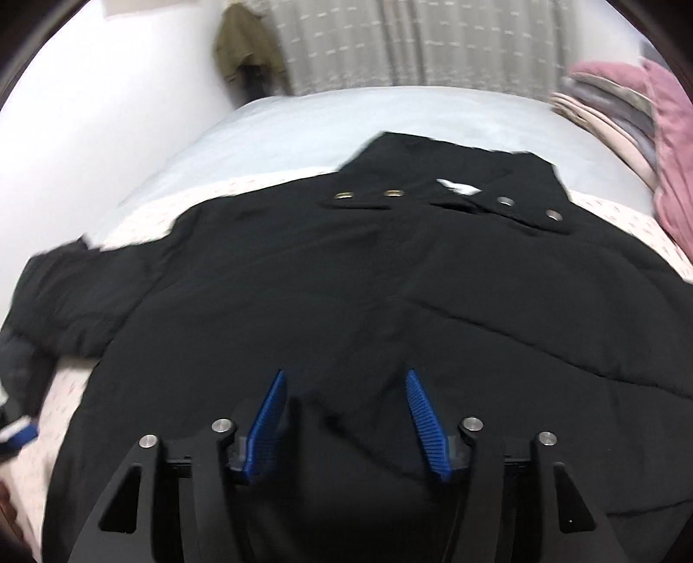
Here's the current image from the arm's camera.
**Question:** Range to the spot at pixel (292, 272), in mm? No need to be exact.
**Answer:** Around 158 millimetres.

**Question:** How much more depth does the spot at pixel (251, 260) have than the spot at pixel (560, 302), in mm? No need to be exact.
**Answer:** Depth difference is 55 millimetres.

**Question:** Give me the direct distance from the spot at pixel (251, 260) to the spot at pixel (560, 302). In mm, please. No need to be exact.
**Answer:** Approximately 199 millimetres.

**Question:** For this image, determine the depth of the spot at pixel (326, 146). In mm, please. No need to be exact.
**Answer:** It's about 335 millimetres away.

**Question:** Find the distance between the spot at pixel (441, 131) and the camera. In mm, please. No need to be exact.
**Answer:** 334 millimetres or so.

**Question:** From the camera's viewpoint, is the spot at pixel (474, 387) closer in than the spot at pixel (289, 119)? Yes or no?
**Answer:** yes

